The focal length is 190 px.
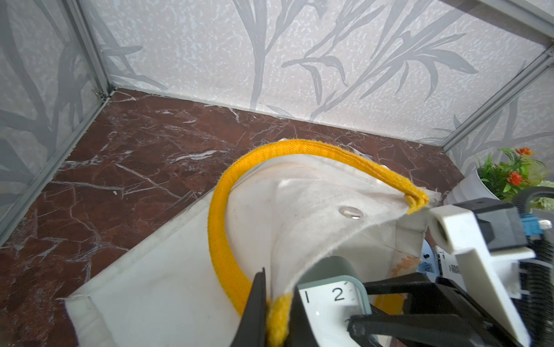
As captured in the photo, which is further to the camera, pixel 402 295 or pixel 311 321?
pixel 402 295

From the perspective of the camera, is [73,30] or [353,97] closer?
[73,30]

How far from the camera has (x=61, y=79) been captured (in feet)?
1.300

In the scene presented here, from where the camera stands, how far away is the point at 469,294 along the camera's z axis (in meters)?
0.161

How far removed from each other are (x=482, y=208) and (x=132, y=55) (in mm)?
671

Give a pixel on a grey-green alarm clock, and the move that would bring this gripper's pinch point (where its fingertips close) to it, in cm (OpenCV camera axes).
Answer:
[332,303], offset (4.7, 5.0, 6.4)

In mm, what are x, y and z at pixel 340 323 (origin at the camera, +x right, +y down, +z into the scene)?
(53, 116, 159)

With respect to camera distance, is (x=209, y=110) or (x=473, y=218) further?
(x=209, y=110)

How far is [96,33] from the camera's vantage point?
436 mm

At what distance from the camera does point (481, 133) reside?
713 millimetres

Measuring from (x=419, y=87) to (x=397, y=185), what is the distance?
0.651 m

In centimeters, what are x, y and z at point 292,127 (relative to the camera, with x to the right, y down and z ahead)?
(4.9, -12.8, 58.7)

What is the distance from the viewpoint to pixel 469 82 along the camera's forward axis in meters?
0.626

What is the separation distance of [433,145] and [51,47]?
1.154 metres

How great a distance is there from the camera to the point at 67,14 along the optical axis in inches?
15.08

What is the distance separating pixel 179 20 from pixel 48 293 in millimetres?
505

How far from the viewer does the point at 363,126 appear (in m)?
0.710

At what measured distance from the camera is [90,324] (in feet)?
0.759
